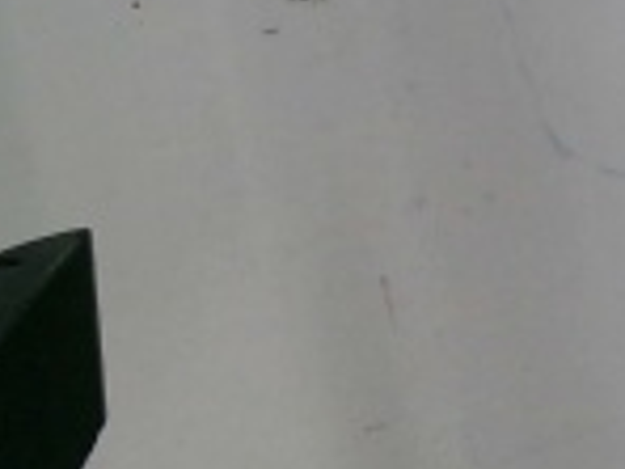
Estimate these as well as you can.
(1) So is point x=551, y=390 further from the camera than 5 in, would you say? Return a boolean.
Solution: True
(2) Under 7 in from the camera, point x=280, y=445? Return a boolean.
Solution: False
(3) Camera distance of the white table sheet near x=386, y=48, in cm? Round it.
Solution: About 29 cm.
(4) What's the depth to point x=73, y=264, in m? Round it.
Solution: About 0.10 m.
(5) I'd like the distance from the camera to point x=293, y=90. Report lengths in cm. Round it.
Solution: About 29 cm.
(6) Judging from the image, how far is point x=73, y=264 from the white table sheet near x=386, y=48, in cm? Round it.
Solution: About 21 cm.
